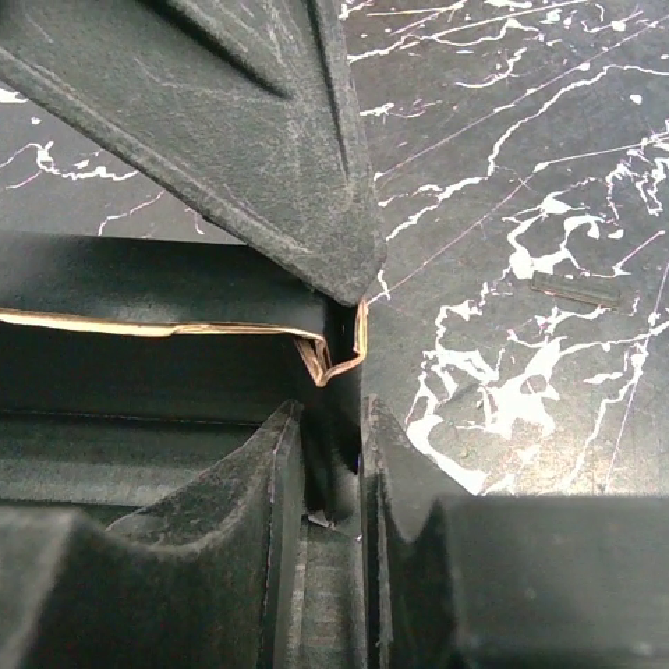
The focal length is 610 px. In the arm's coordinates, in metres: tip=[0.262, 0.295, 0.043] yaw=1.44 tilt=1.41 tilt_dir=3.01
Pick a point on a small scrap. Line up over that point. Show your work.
Small scrap: pixel (588, 291)
Going straight down, the gripper lands at: (330, 412)
Gap right in the picture ≈ 0.086 m
Gap up in the picture ≈ 0.056 m
Picture right, in the arm's axes = (cos(yaw), sin(yaw)) = (cos(1.44), sin(1.44)) = (0.130, 0.991)
Picture up, in the arm's axes = (-sin(yaw), cos(yaw)) = (-0.991, 0.130)
Move = gap right · picture right + gap up · picture up = 0.086 · (0.130, 0.991) + 0.056 · (-0.991, 0.130) = (-0.044, 0.093) m
Target = tip + move = (0.262, 0.295) + (-0.044, 0.093) = (0.218, 0.388) m
Length of the move = √((-0.044)² + 0.093²) = 0.103 m
Lined up to begin with (within 0.02 m)? 0.103 ≥ 0.02, so no
